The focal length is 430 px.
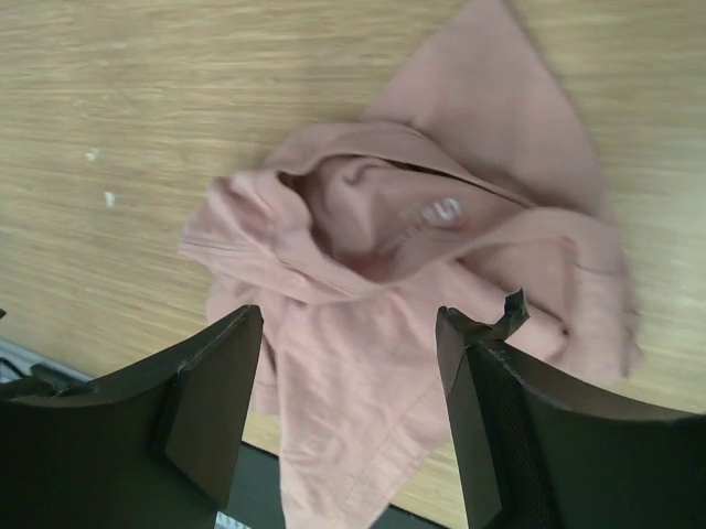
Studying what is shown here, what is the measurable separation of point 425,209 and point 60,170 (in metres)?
0.379

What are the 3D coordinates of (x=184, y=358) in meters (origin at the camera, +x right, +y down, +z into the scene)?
(-0.037, 0.020, 0.092)

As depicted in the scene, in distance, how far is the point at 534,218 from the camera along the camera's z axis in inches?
7.73

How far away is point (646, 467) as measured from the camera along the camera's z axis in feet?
0.159

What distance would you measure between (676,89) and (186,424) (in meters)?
0.239

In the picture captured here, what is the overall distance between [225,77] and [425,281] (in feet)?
0.658

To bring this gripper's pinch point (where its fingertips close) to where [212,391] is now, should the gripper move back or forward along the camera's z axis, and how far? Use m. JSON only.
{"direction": "back", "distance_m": 0.050}

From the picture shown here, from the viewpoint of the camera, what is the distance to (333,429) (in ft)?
1.052

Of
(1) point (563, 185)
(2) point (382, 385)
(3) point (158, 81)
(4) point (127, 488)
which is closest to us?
(4) point (127, 488)

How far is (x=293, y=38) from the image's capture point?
27.0 centimetres

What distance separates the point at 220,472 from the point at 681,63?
245 millimetres

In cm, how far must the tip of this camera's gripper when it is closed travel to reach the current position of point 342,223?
8.8

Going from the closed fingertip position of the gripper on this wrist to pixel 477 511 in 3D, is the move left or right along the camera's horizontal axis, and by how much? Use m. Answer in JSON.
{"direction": "right", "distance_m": 0.032}

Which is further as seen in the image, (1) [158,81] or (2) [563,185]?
(1) [158,81]

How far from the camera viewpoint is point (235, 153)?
1.040 feet

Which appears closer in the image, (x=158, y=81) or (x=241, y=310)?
(x=241, y=310)

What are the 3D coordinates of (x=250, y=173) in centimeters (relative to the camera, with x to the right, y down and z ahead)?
(-5.8, -5.1, 24.1)

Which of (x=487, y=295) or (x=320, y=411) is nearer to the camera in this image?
(x=487, y=295)

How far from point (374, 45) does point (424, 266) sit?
0.441ft

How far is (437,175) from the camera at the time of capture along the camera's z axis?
9.05 inches

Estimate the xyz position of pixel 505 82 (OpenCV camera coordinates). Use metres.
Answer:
(0.079, -0.096, 0.225)

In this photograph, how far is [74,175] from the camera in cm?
41.0

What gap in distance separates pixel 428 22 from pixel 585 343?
0.187m

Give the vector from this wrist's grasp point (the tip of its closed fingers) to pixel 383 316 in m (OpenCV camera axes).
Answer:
(0.020, 0.013, 0.108)

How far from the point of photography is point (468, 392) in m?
0.112

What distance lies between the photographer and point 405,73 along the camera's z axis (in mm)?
247

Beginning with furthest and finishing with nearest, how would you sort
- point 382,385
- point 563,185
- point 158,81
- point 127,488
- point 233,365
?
point 158,81 > point 382,385 > point 563,185 > point 233,365 > point 127,488
